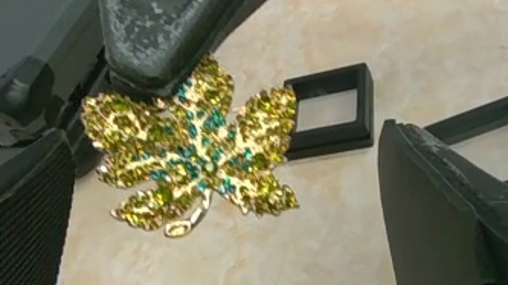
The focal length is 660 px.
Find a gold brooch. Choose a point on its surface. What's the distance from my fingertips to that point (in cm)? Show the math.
Where the fingertips would meet: pixel (233, 142), depth: about 14.9 cm
Gold brooch: pixel (171, 144), depth: about 13.1 cm
Ahead = object depth - fingertip depth = 13.1 - 14.9 = -1.8 cm
Right of the fingertips: about -1.2 cm
Down from the fingertips: about -0.2 cm
Total distance = sqrt(ahead^2 + right^2 + down^2) = sqrt((-1.8)^2 + (-1.2)^2 + (-0.2)^2) = 2.2 cm
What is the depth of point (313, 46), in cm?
58.7
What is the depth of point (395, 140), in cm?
14.0
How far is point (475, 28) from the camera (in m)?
0.52
